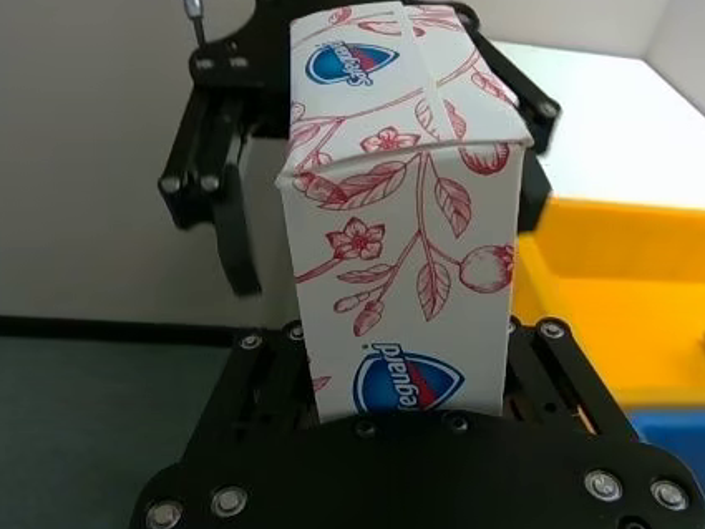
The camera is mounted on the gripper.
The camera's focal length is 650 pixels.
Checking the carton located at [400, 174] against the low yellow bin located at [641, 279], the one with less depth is the carton.
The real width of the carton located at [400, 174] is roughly 3.7 cm.
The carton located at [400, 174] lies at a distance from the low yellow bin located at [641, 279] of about 44.7 cm.
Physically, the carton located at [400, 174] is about 8.4 cm in length.
